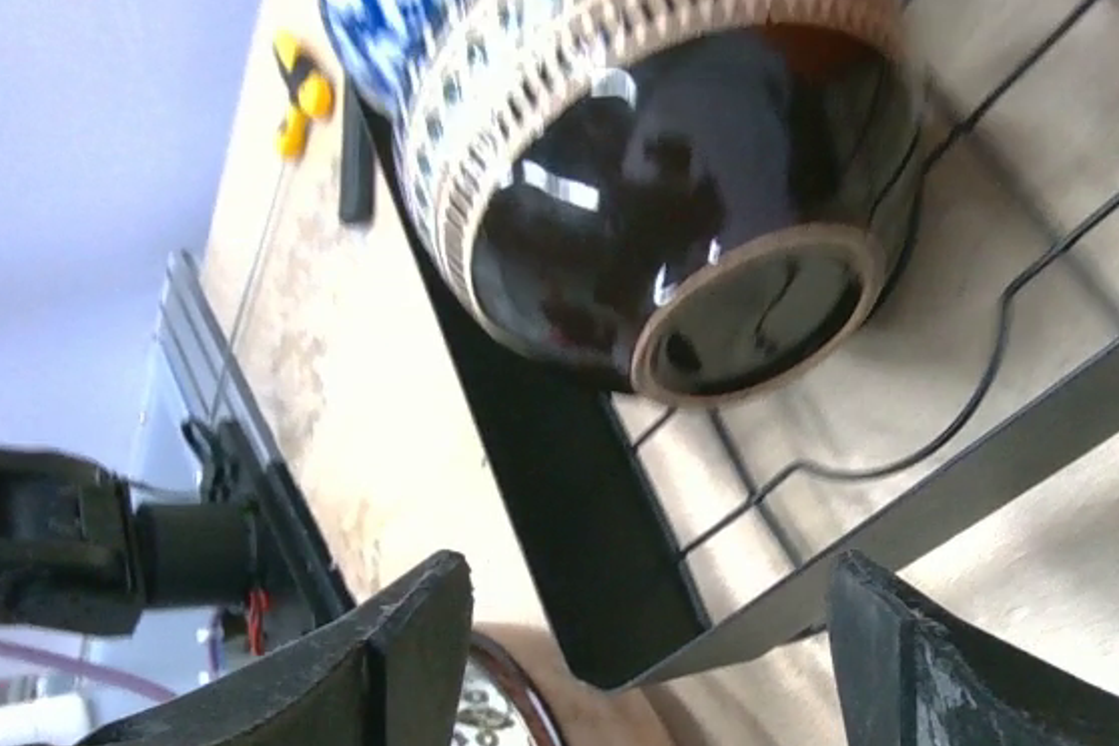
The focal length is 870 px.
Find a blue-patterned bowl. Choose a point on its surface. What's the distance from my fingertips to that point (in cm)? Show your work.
Where the fingertips would meet: at (648, 567), depth ≈ 15.0 cm
Blue-patterned bowl: at (656, 131), depth ≈ 14.0 cm
Forward = object depth - fingertip depth = 14.0 - 15.0 = -1.0 cm
Right of the fingertips ≈ 0.1 cm
Down from the fingertips ≈ -7.1 cm
Total distance = √(forward² + right² + down²) = √((-1.0)² + 0.1² + (-7.1)²) = 7.2 cm
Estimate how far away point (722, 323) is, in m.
0.16
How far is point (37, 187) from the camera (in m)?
0.59
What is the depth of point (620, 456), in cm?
28.2
